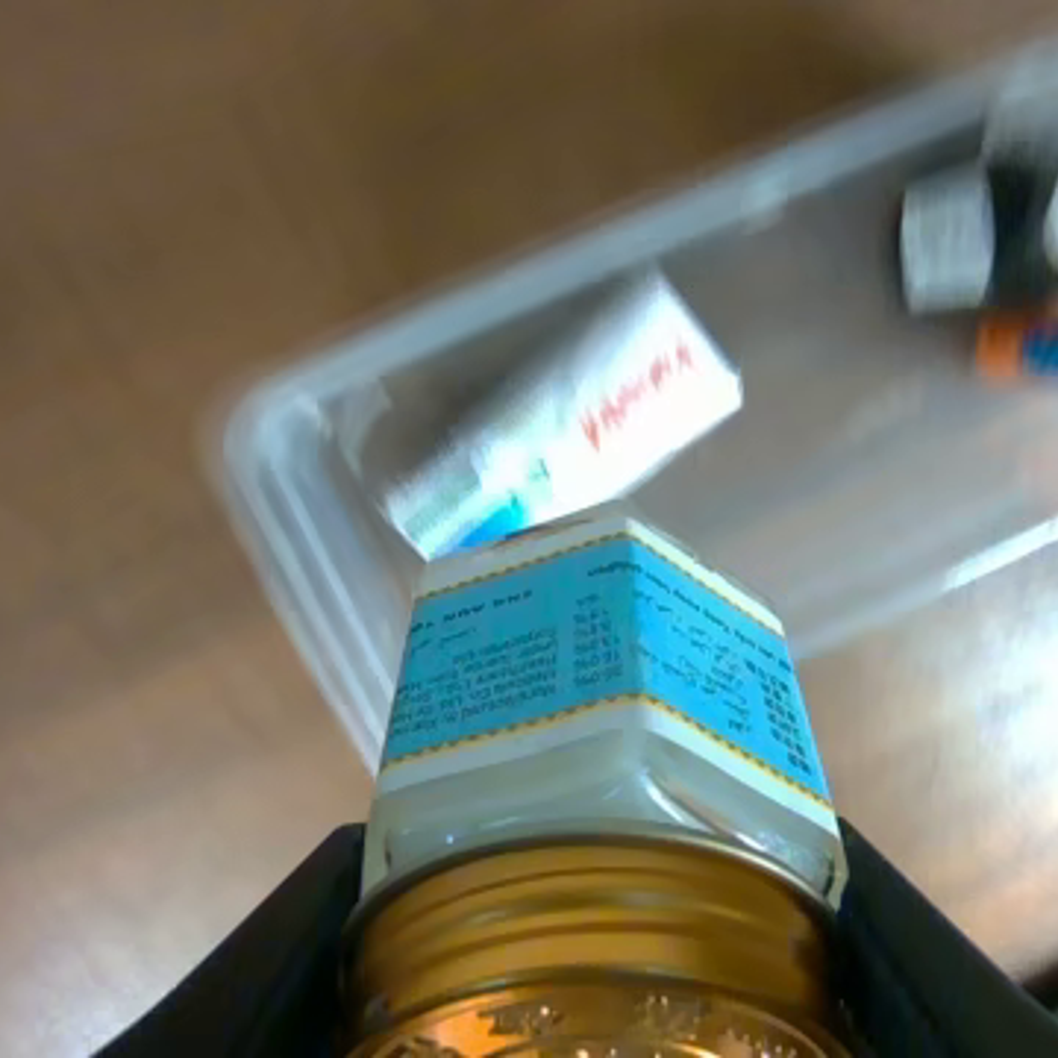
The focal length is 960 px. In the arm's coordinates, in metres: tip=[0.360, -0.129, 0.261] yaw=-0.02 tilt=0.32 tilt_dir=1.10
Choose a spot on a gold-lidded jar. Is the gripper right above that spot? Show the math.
Gold-lidded jar: pixel (615, 944)
Where the gripper would land: (502, 514)
Gap right in the picture ≈ -0.002 m
Gap up in the picture ≈ 0.010 m, after correcting for the viewing angle (in raw pixels, the point is below the landing spot)
Picture right, in the arm's axes = (cos(yaw), sin(yaw)) = (cos(-0.02), sin(-0.02)) = (1.000, -0.020)
Picture up, in the arm's axes = (-sin(yaw), cos(yaw)) = (0.020, 1.000)
Move = gap right * picture right + gap up * picture up = -0.002 * (1.000, -0.020) + 0.010 * (0.020, 1.000) = (-0.002, 0.010) m
Target = tip + move = (0.360, -0.129) + (-0.002, 0.010) = (0.358, -0.119) m
Length of the move = sqrt((-0.002)^2 + 0.010^2) = 0.010 m
Lined up (within 0.02 m)? 0.010 < 0.02, so yes
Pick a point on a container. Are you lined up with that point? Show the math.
Container: pixel (889, 474)
Where the gripper would land: (502, 514)
Gap right in the picture ≈ 0.156 m
Gap up in the picture ≈ 0.008 m
Picture right, in the arm's axes = (cos(yaw), sin(yaw)) = (cos(-0.02), sin(-0.02)) = (1.000, -0.020)
Picture up, in the arm's axes = (-sin(yaw), cos(yaw)) = (0.020, 1.000)
Move = gap right * picture right + gap up * picture up = 0.156 * (1.000, -0.020) + 0.008 * (0.020, 1.000) = (0.156, 0.005) m
Target = tip + move = (0.360, -0.129) + (0.156, 0.005) = (0.516, -0.124) m
Length of the move = sqrt(0.156^2 + 0.005^2) = 0.156 m
Lined up (within 0.02 m)? 0.156 >= 0.02, so no
